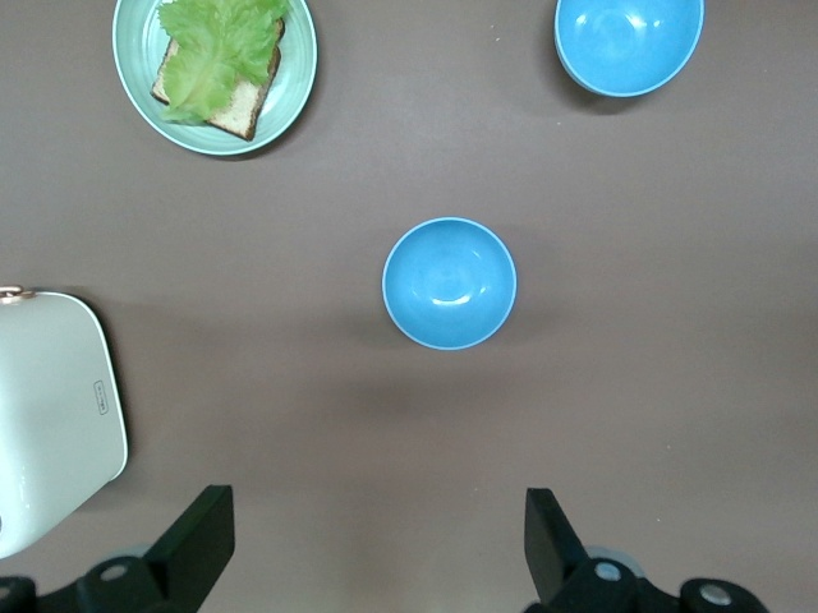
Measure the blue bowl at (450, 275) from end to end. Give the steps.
Physical span ≈ 13.4 cm
Opposite edges: (382, 283), (515, 283)
Span in the image = 515 − 382 = 133 px
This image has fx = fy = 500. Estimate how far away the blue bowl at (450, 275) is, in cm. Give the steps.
Depth = focal length × physical span / span in the image = 500 × 13.4 / 133 = 50.4 cm
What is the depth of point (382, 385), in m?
0.575
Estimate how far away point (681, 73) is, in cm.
50.2
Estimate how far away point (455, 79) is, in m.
0.506
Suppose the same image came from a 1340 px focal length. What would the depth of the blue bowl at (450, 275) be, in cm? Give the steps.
Depth = focal length × physical span / span in the image = 1340 × 13.4 / 133 = 135.0 cm
